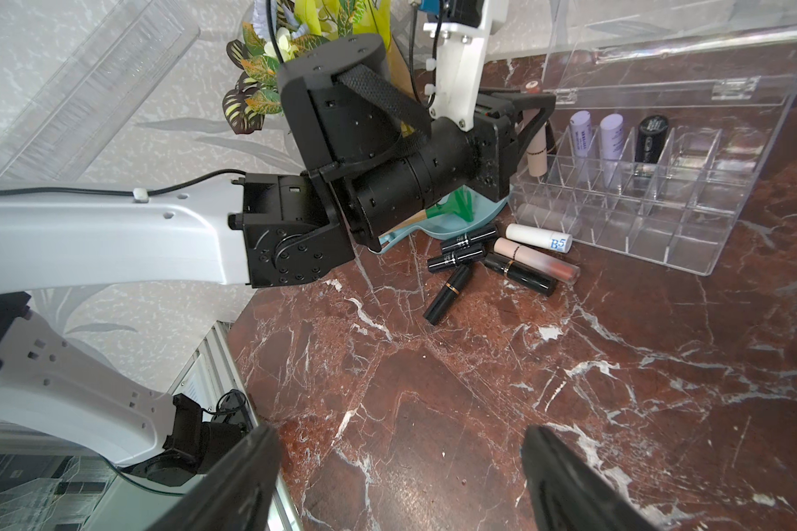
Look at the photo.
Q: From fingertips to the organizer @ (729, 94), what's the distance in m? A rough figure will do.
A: 0.31
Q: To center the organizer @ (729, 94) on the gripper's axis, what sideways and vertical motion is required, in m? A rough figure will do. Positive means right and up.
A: [0.24, 0.10]
